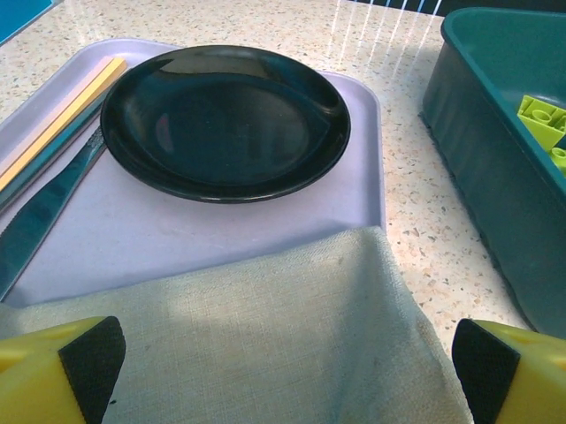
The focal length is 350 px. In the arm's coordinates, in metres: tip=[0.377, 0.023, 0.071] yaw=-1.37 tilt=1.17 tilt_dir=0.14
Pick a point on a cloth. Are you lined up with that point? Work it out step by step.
Cloth: at (313, 333)
Where the gripper would land, going straight down: (273, 376)
Error right in the picture ≈ 0.014 m
Error up in the picture ≈ 0.015 m
Picture right, in the arm's axes = (cos(yaw), sin(yaw)) = (cos(-1.37), sin(-1.37)) = (0.199, -0.980)
Picture up, in the arm's axes = (-sin(yaw), cos(yaw)) = (0.980, 0.199)
Move = error right * picture right + error up * picture up = 0.014 * (0.199, -0.980) + 0.015 * (0.980, 0.199) = (0.017, -0.011) m
New position = tip + move = (0.377, 0.023) + (0.017, -0.011) = (0.394, 0.012) m
Distance to move = sqrt(0.017^2 + (-0.011)^2) = 0.02025 m
Lined up (within 0.02 m)? 0.02025 >= 0.02, so no
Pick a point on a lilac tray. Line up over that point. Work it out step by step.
Lilac tray: at (122, 233)
Where the gripper would land, going straight down: (273, 376)
Error right in the picture ≈ -0.077 m
Error up in the picture ≈ 0.068 m
Picture right, in the arm's axes = (cos(yaw), sin(yaw)) = (cos(-1.37), sin(-1.37)) = (0.199, -0.980)
Picture up, in the arm's axes = (-sin(yaw), cos(yaw)) = (0.980, 0.199)
Move = error right * picture right + error up * picture up = -0.077 * (0.199, -0.980) + 0.068 * (0.980, 0.199) = (0.051, 0.089) m
New position = tip + move = (0.377, 0.023) + (0.051, 0.089) = (0.428, 0.112) m
Distance to move = sqrt(0.051^2 + 0.089^2) = 0.103 m
Lined up to begin with (within 0.02 m)? 0.103 >= 0.02, so no
